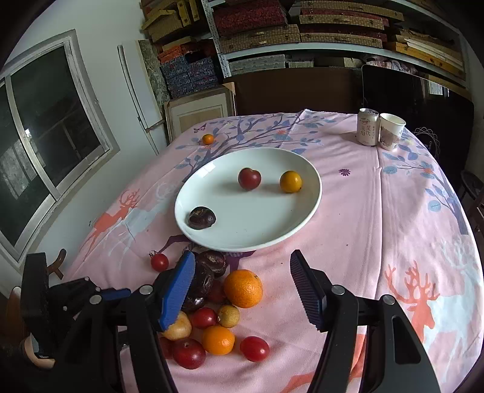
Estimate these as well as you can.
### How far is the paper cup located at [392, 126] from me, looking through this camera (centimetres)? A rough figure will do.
It's about 30 centimetres away.

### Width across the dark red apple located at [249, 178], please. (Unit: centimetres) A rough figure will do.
Around 4 centimetres, I'd say.

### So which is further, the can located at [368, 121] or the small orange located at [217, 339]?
The can lies farther out.

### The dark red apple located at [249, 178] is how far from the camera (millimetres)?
Close to 325 millimetres.

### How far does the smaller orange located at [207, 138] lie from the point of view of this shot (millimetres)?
I'd estimate 547 millimetres.

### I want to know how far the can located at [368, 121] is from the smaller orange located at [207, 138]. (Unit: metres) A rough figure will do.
Approximately 0.46 metres.

